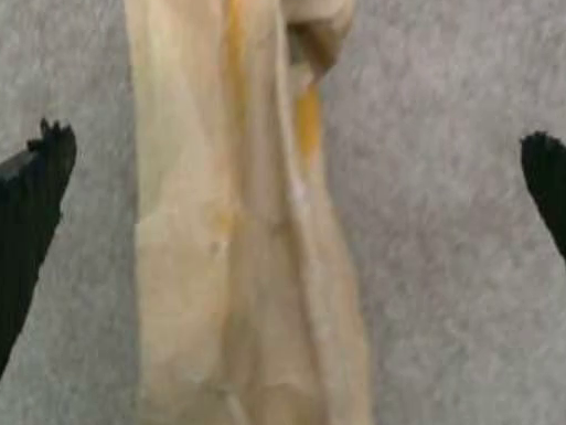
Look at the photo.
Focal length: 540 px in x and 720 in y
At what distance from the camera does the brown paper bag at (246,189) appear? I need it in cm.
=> 14.6
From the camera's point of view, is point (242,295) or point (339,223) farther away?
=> point (339,223)
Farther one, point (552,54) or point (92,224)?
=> point (552,54)
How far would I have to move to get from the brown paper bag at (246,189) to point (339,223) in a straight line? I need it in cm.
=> 8.0
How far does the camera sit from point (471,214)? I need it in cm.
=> 23.2
